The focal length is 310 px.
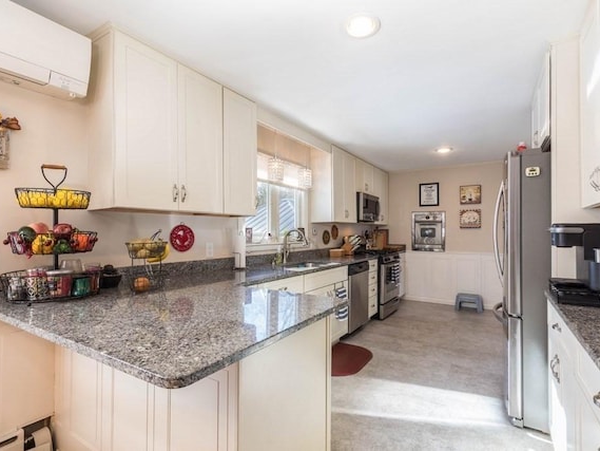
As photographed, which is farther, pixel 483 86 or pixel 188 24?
pixel 483 86

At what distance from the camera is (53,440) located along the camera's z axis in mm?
1723

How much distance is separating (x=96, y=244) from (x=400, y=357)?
269 cm

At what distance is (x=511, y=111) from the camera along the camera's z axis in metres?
2.73

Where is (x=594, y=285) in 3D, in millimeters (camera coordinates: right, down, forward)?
(1355, 277, 1375)

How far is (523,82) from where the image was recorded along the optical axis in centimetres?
221

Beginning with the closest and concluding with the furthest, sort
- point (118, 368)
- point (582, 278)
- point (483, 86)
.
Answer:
point (118, 368), point (582, 278), point (483, 86)

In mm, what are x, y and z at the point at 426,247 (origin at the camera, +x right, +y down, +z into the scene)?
(2224, 388, 5373)

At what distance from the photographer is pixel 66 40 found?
1.62 metres

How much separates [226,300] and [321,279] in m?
1.66

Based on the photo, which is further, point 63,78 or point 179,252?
point 179,252

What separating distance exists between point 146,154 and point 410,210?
15.4 feet

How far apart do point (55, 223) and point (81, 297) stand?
37 cm

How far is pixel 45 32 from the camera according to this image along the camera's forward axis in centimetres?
155

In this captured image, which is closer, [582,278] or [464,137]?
[582,278]

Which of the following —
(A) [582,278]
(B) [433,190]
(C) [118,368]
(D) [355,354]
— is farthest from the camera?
(B) [433,190]

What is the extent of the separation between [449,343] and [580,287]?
211 centimetres

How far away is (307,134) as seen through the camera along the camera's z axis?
341 centimetres

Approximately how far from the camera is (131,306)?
1.34 m

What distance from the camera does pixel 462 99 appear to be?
8.26 ft

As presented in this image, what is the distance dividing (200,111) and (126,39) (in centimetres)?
56

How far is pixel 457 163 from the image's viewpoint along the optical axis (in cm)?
491

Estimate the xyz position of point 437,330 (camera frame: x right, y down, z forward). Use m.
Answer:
(1.70, 1.29, 3.78)
